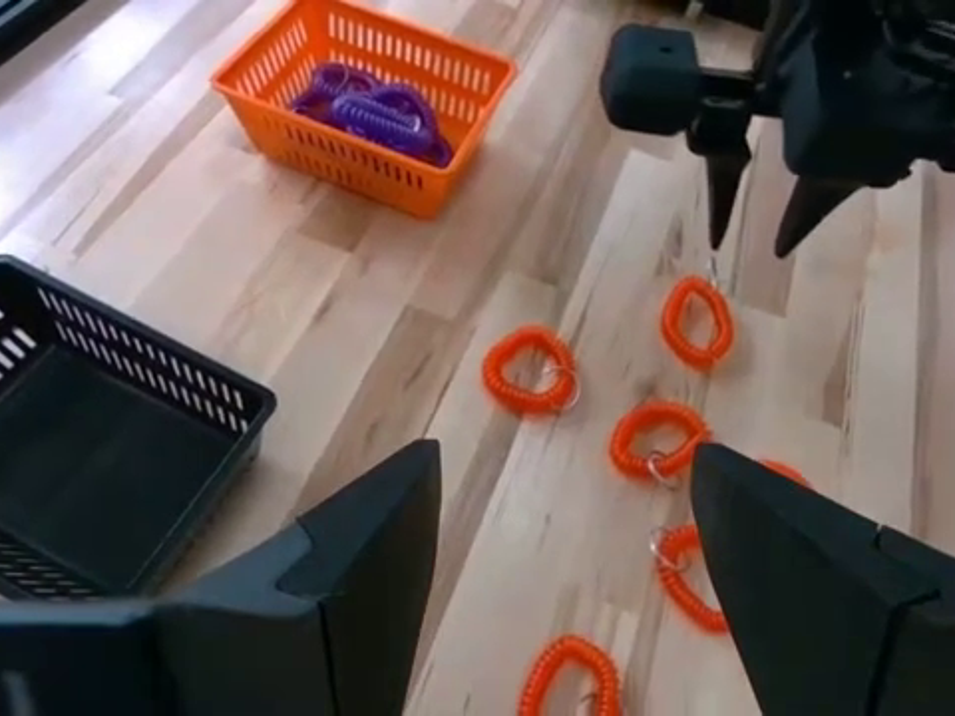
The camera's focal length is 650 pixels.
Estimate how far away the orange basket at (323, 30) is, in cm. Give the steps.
Physical span ≈ 15.8 cm
Edges: (240, 50), (478, 144)
Span in the image = sqrt((478 - 240)^2 + (144 - 50)^2) = 256 px
Distance = focal length * physical span / span in the image = 650 * 15.8 / 256 = 40.1 cm
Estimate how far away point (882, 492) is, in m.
0.37
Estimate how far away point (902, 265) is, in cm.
46.2
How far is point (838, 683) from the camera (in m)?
0.07
